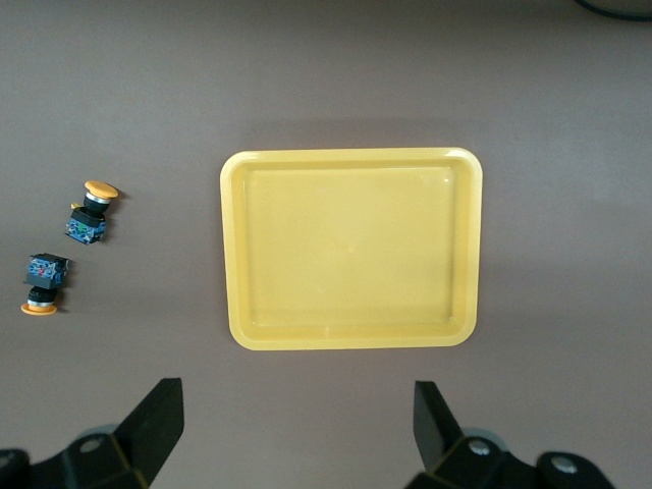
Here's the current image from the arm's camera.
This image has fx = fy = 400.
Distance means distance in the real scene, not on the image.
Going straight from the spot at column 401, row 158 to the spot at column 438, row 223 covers 10 centimetres.
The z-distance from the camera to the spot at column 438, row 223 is 53 centimetres.
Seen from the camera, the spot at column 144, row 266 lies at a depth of 54 centimetres.
